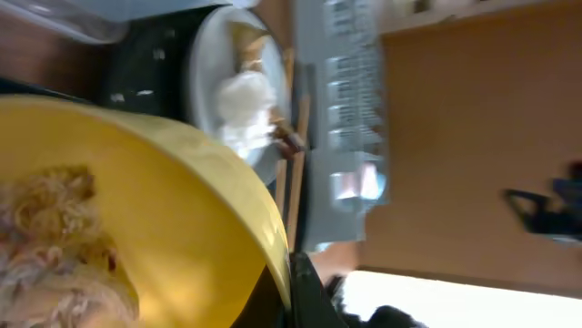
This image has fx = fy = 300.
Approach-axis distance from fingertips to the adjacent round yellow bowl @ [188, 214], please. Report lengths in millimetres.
roughly 40 mm
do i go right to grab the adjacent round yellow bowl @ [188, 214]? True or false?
false
